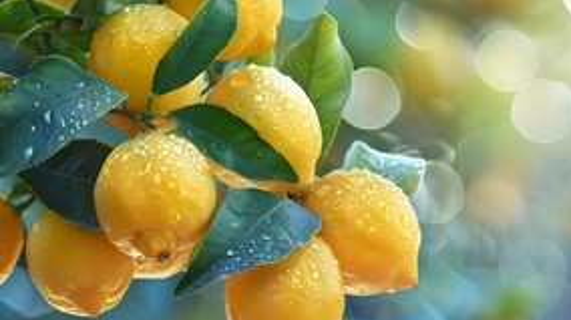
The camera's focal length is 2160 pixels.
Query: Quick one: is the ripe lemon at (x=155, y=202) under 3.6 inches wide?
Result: Yes.
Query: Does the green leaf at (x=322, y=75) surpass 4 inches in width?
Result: No.
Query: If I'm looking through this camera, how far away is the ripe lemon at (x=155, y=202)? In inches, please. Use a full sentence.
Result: In this image, the depth of the ripe lemon at (x=155, y=202) is roughly 41.7 inches.
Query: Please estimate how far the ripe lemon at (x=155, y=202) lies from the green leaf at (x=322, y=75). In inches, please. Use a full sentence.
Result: The estimated distance from the green leaf at (x=322, y=75) to the ripe lemon at (x=155, y=202) is 5.4 inches.
